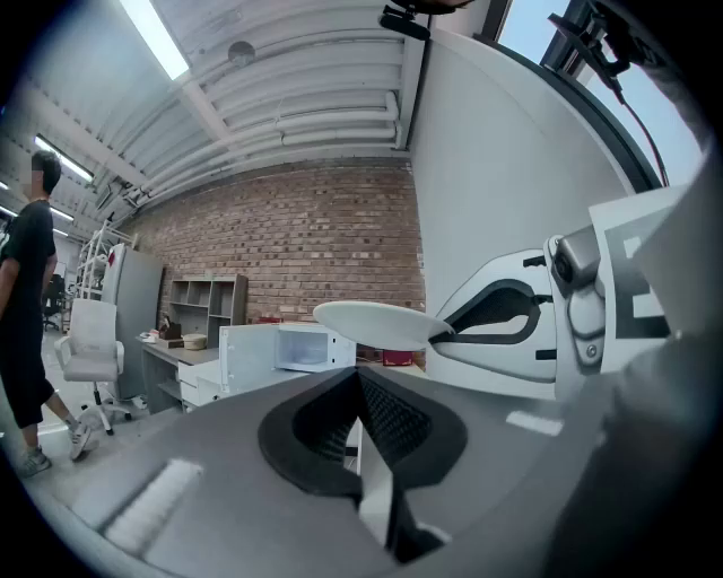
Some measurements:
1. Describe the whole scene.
The room has a brick wall, a white ceiling with pipes and strip lights, and a large pale wall on the right. Office furniture, including a desk and a light-coloured chair, stands towards the left near a person in dark clothes. Robot grippers fill much of the foreground.
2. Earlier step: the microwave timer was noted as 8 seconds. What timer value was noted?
8 seconds
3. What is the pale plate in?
It is in the jaws of the gripper on the right.
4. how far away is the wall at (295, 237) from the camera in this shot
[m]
Estimated at 1.3m.
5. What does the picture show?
A fisheye view from a gripper shows a room with a brick wall, an open white microwave, another gripper holding a pale plate, and a person at the left.
